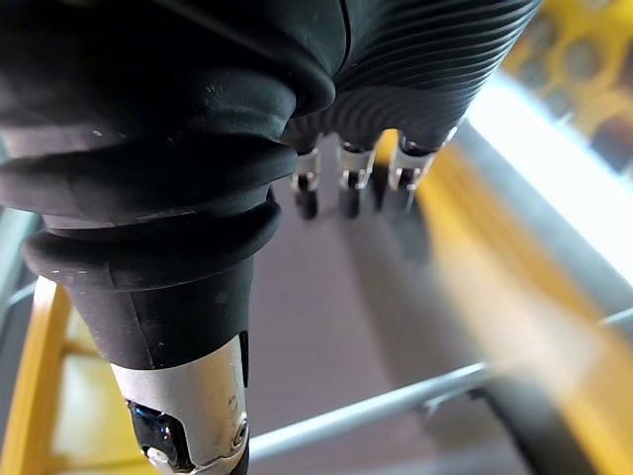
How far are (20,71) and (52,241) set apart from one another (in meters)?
0.032

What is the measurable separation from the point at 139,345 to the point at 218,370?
0.023 m

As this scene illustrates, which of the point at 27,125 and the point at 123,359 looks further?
the point at 123,359

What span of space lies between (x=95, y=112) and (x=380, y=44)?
0.063m

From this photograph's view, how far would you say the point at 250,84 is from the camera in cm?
5.2

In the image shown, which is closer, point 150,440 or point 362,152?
point 150,440

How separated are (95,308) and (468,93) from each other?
0.118 meters

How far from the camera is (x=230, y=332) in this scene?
0.082 m

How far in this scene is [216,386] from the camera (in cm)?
8.7

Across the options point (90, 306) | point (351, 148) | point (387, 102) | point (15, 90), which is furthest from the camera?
point (351, 148)

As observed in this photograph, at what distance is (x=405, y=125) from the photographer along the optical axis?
0.107m

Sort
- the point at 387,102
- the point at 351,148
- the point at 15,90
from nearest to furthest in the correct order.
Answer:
the point at 15,90 < the point at 387,102 < the point at 351,148

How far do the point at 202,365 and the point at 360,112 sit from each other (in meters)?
0.091

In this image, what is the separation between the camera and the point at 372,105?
0.096m

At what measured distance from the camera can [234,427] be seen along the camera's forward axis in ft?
0.325

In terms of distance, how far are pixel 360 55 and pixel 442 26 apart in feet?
0.063

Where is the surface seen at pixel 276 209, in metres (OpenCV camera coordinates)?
(-0.008, -0.010, 0.074)

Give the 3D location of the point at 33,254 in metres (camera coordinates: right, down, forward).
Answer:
(-0.054, 0.001, 0.058)

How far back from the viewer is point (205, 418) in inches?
3.51

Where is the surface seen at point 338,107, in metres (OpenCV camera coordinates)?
(0.010, -0.046, 0.095)

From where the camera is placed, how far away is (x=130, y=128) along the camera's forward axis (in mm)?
45

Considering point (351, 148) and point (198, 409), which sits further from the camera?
point (351, 148)

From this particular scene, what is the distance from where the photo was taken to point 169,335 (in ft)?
0.236
